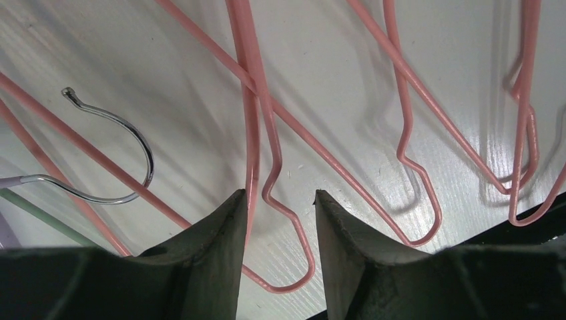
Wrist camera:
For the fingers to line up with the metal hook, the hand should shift 137 mm to the left.
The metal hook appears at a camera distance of 145 mm.
